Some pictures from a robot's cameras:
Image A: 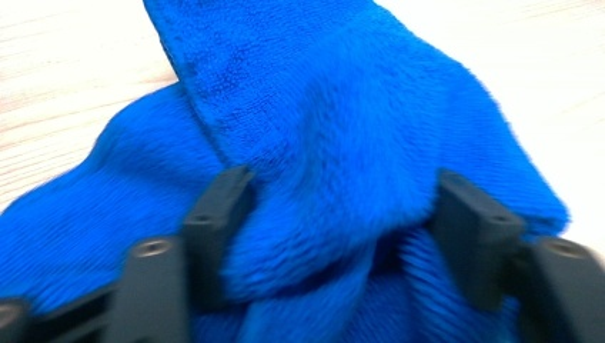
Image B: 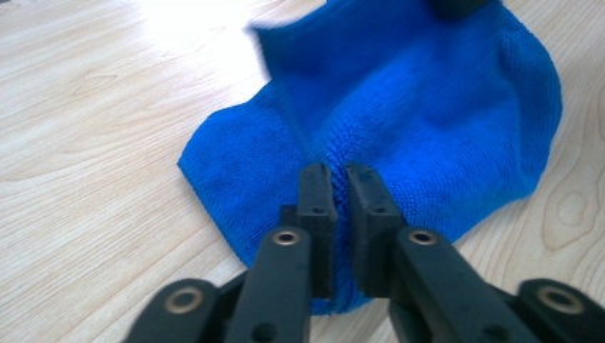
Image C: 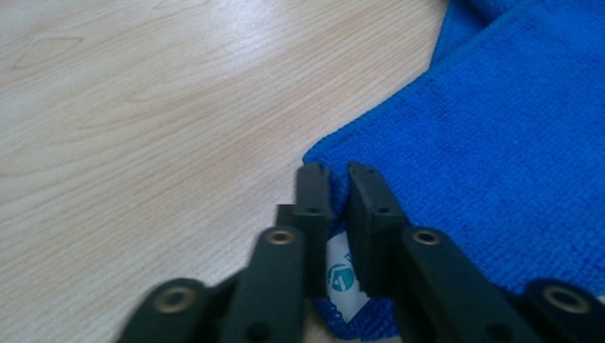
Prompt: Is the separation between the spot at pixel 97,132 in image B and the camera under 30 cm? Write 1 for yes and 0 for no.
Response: 1

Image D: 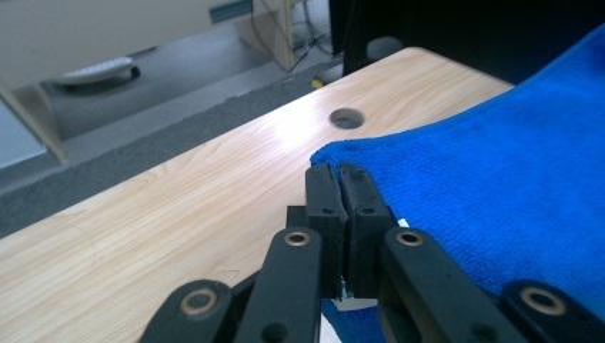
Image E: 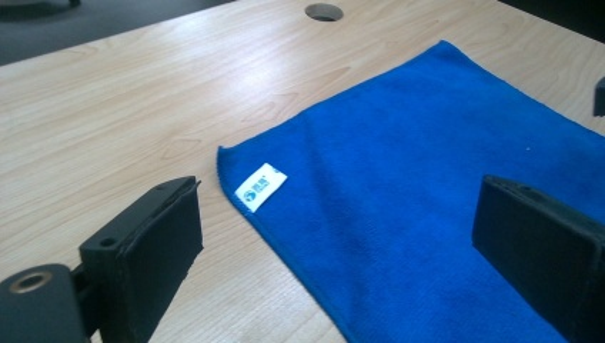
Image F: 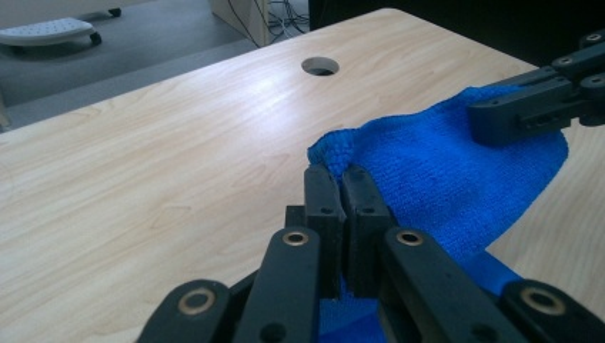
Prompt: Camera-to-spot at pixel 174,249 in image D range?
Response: 30.4 cm

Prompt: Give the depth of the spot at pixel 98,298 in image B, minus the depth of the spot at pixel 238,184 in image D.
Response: -22.1 cm

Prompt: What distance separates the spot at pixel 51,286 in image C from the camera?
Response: 9.7 cm

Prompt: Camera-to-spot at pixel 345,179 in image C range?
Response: 10.1 cm

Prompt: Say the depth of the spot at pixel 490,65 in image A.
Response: 14.9 cm

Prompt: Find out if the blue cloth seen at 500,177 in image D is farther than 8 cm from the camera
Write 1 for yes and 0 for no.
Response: 1

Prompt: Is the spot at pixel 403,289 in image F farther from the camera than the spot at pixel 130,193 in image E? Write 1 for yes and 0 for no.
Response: 0

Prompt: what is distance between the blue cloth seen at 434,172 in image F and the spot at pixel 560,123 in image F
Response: 7.1 cm

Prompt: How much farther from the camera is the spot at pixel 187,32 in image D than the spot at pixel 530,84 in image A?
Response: 117.4 cm

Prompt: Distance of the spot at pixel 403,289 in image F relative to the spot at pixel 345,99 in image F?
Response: 31.7 cm

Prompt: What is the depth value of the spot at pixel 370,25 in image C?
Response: 16.4 cm

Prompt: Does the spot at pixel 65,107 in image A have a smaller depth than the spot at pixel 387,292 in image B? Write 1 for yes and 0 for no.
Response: 0

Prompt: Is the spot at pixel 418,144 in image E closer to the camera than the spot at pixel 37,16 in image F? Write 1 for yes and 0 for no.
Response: 1

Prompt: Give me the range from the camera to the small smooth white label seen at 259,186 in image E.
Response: 21.7 cm

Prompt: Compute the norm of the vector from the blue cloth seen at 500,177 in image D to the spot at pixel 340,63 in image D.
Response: 169.6 cm

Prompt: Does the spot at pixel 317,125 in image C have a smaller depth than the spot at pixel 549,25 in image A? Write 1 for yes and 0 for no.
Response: 1

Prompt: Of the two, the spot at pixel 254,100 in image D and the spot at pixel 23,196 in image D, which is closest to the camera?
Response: the spot at pixel 23,196 in image D

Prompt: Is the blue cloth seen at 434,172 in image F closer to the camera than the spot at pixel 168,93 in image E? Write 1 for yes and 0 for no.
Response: 1

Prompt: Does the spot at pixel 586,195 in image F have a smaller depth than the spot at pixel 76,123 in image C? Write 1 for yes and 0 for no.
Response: 0

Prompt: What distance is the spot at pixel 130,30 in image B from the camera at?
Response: 26.9 cm

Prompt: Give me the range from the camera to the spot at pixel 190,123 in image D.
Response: 139.7 cm

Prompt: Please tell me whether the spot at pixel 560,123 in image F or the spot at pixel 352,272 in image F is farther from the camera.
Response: the spot at pixel 560,123 in image F

